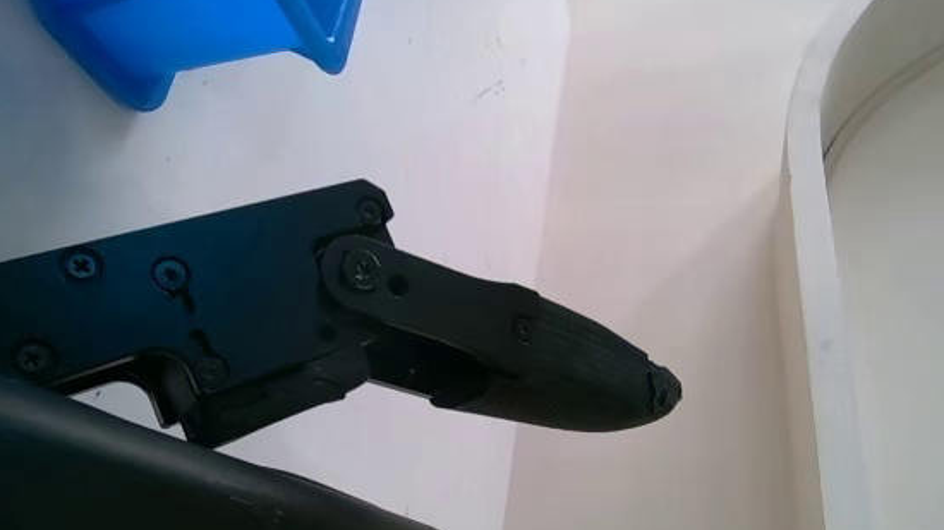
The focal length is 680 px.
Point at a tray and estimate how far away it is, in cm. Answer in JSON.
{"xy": [189, 7], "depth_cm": 16.3}
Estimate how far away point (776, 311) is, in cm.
70.6
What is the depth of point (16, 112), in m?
0.173
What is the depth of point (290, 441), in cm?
27.9
